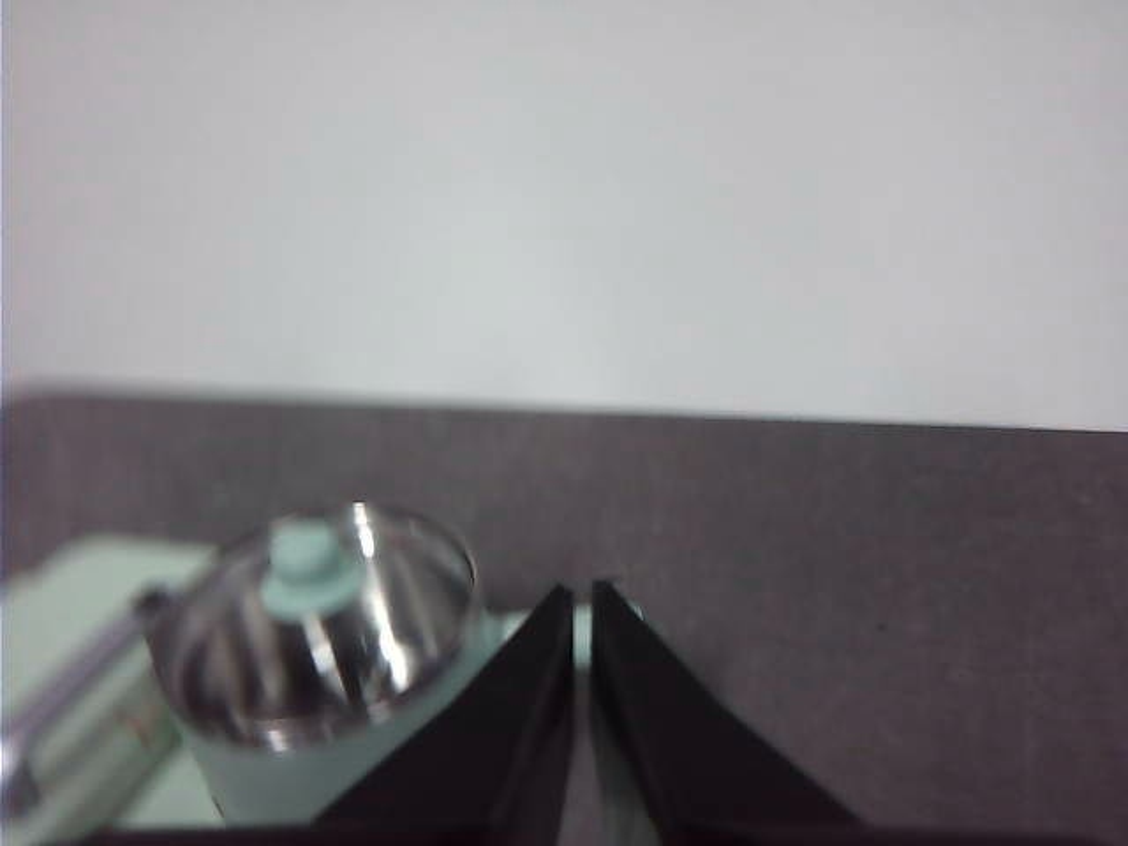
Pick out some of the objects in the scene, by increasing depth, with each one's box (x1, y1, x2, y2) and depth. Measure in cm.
light green tray: [0, 536, 589, 846]; 38.9 cm
pot with metal lid: [146, 502, 501, 823]; 43.1 cm

